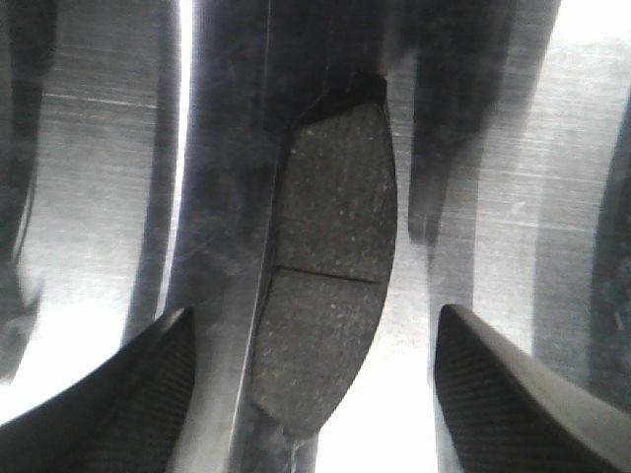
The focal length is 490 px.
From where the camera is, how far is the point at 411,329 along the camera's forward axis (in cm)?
16.2

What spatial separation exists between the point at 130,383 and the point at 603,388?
0.155 meters

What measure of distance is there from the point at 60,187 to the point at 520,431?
0.144m

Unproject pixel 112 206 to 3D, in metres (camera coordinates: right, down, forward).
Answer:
(-0.064, -0.005, 0.157)

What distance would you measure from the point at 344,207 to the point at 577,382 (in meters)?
0.106

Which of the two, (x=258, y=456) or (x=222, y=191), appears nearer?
(x=222, y=191)

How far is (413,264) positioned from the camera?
0.157m

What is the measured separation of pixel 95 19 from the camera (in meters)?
0.142

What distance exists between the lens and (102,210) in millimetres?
157

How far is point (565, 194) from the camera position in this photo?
5.82 inches

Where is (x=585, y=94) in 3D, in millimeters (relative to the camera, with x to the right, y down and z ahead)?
(78, -36, 140)

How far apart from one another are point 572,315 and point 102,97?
16.2 cm

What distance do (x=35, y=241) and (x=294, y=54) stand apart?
10.4cm

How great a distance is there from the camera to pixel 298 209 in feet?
0.428

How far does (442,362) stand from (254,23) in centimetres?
10.5

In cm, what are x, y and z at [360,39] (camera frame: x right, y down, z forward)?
(1.3, -5.2, 14.0)

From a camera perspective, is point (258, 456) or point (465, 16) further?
point (258, 456)

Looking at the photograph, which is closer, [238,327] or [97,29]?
[97,29]

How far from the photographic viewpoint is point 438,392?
0.121 meters

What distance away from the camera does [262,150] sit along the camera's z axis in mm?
149

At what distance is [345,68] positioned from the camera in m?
0.142
